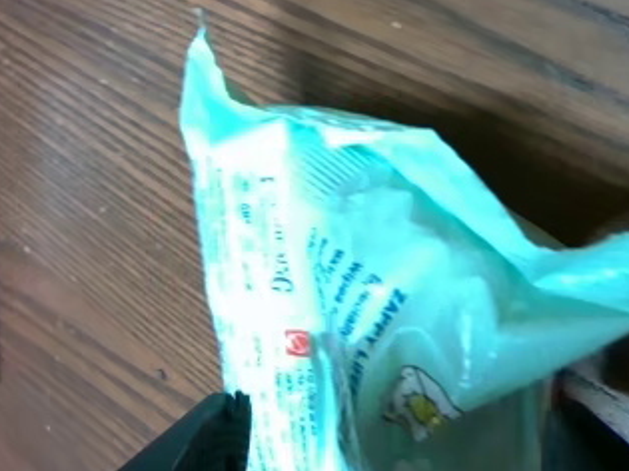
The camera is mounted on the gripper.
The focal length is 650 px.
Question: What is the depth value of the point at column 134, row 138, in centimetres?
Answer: Maybe 16.2cm.

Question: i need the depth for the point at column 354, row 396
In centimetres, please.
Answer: 8.9cm, roughly.

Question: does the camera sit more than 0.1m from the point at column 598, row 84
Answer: no

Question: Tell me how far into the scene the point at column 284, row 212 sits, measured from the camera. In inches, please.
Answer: 3.6in or so.

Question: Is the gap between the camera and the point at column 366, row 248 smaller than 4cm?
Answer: no

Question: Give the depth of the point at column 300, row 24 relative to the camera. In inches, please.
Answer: I'd say 4.5in.

